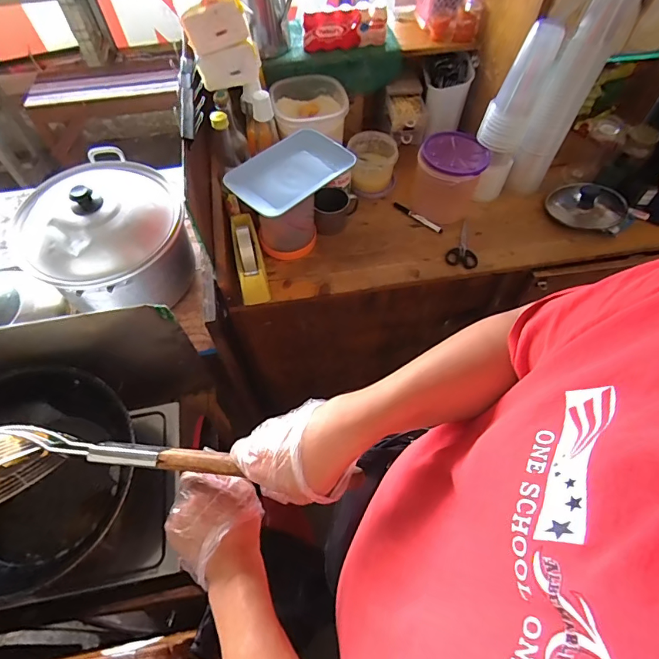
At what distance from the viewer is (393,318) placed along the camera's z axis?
42.12 inches

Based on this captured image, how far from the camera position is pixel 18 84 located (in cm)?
218.7

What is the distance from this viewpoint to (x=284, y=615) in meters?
0.631

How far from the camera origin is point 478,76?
102.3cm

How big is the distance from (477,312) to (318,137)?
1.926 ft

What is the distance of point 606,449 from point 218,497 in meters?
0.351

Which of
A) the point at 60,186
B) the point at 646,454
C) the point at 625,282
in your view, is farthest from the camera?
the point at 60,186

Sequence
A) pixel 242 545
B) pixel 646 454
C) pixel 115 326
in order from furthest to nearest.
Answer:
pixel 115 326
pixel 242 545
pixel 646 454

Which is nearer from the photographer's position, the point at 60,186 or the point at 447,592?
the point at 447,592

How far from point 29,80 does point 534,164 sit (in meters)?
2.536

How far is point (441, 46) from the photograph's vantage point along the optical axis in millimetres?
999

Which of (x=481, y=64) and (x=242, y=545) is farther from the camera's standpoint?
(x=481, y=64)

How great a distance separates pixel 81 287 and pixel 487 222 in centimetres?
87.0

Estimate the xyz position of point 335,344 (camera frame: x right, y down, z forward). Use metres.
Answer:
(0.017, 0.041, 1.174)

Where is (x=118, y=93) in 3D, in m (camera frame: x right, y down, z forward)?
(-0.994, -1.116, 2.021)

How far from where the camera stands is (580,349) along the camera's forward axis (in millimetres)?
305

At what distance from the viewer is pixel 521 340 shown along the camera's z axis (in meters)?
0.393

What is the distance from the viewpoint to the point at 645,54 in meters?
0.902

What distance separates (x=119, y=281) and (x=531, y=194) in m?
0.933

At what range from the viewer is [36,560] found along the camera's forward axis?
62.1 centimetres

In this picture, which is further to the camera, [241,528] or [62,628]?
[62,628]

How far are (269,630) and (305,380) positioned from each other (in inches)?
33.33

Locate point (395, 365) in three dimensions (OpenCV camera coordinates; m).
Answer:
(0.201, 0.108, 1.303)
